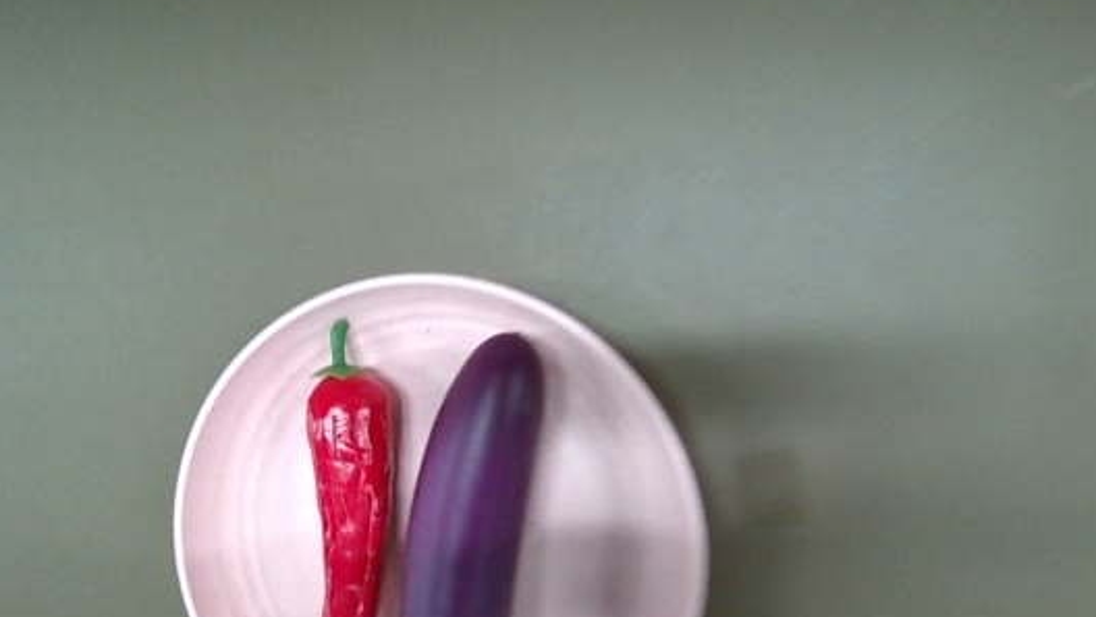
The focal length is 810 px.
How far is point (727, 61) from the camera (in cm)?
28.3
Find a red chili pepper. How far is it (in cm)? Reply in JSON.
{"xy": [351, 406], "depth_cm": 28.6}
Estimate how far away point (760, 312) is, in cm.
28.6
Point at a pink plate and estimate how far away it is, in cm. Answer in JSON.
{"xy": [613, 561], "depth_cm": 29.5}
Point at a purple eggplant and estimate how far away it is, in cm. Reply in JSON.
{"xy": [470, 495], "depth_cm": 26.6}
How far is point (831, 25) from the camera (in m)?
0.277
